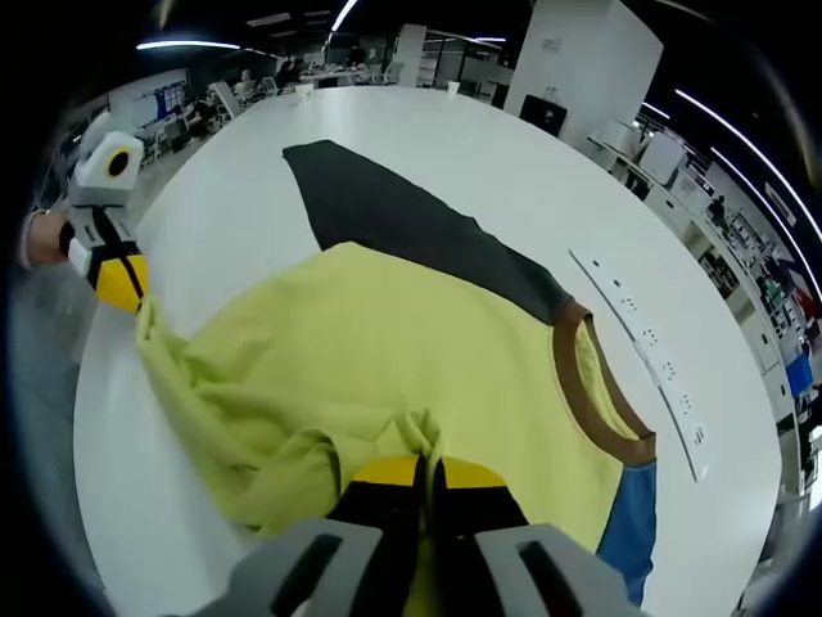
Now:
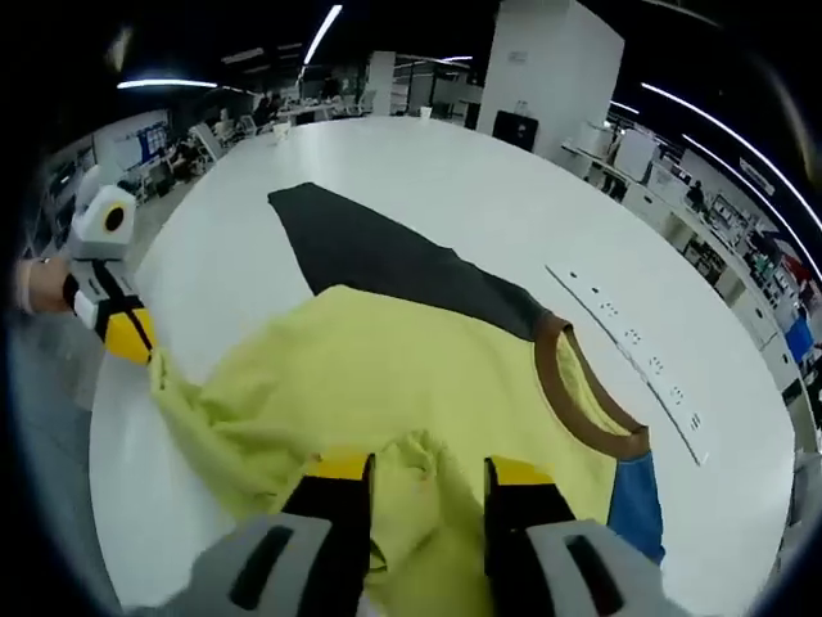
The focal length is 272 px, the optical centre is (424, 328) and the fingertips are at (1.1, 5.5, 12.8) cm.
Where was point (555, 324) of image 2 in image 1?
[576, 311]
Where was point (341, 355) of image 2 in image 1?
[345, 317]
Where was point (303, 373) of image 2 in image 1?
[302, 331]
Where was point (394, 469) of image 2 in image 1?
[393, 452]
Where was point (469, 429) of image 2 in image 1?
[476, 414]
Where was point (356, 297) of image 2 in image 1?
[367, 257]
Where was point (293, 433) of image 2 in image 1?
[285, 402]
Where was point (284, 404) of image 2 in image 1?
[276, 366]
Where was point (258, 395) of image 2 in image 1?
[248, 354]
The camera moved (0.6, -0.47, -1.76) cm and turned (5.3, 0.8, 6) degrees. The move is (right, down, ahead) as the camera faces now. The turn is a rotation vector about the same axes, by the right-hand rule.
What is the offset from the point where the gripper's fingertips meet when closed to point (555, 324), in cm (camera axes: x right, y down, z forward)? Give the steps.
Same point in image 1: (576, 311)
Lens distortion: too large to triangulate
Depth by eye ~ 22.4 cm
Right of the camera ~ 11.7 cm
Down from the camera ~ -0.4 cm
From the fingertips = (right, down, depth) - fingertips = (11.7, -0.4, 22.4) - (1.1, 5.5, 12.8) = (10.6, -5.9, 9.6) cm
Would the fingertips close on that exact spot? no
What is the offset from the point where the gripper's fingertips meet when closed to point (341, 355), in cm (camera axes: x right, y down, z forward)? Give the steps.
Same point in image 1: (345, 317)
Lens distortion: small
With the camera's turn undone = (345, 317) rotated by (-5.3, -0.8, -6) degrees = (341, 351)
Parallax in y = 351 - 355 = -4 px, too small to triangulate
Depth by eye ~ 18.2 cm
Right of the camera ~ -5.8 cm
Down from the camera ~ 1.8 cm
From the fingertips = (right, down, depth) - fingertips = (-5.8, 1.8, 18.2) - (1.1, 5.5, 12.8) = (-6.9, -3.7, 5.4) cm
Would the fingertips close on that exact spot? no
